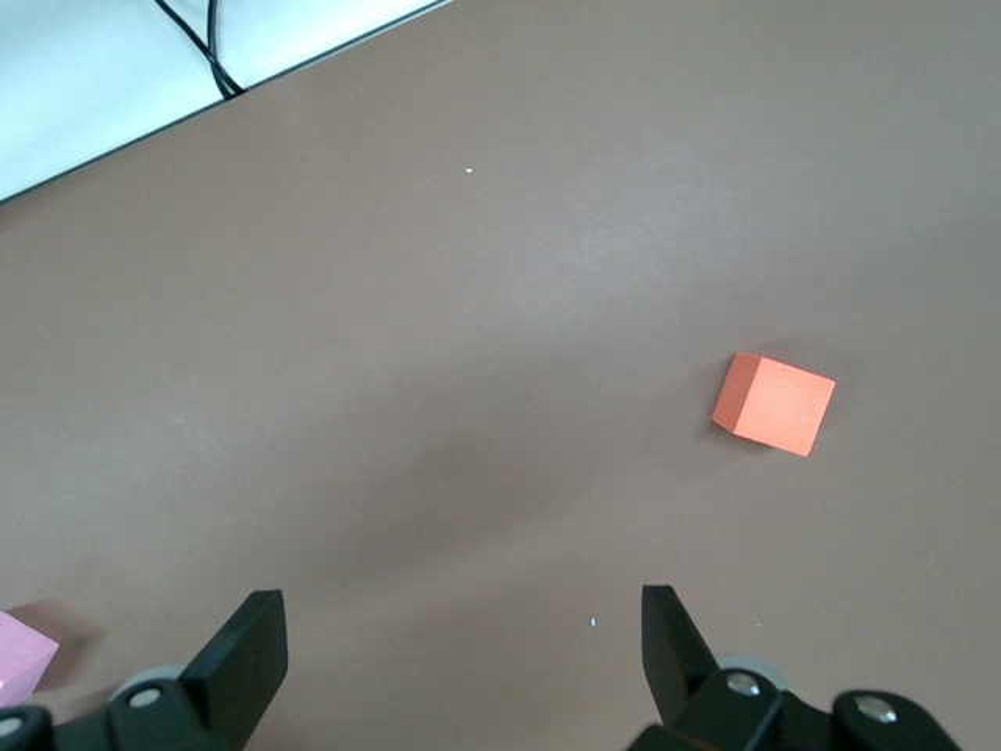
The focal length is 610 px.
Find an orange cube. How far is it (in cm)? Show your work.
Position in the image: (773, 402)
Edge pixels: (724, 387), (820, 419)
Size in pixels = √((820 - 724)² + (419 - 387)²) = 101 px
Real size ≈ 7.5 cm
Distance = focal length × real size / size in pixels = 610 × 7.5 / 101 = 45.3 cm
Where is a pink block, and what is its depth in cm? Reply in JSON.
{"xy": [25, 650], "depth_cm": 54.5}
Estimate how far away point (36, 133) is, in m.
0.513
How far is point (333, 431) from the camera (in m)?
0.532
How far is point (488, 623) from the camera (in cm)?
54.4
